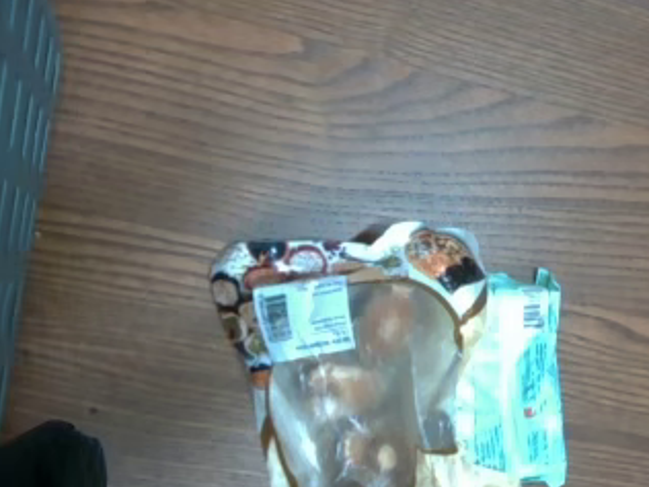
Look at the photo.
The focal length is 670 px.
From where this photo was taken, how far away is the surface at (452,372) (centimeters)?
35.9 cm

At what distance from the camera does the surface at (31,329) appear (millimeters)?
360 mm

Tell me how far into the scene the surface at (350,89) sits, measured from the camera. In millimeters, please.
387 mm

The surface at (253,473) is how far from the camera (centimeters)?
37.0 cm

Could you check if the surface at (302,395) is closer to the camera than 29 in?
yes

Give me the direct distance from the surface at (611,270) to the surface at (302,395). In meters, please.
0.205 m

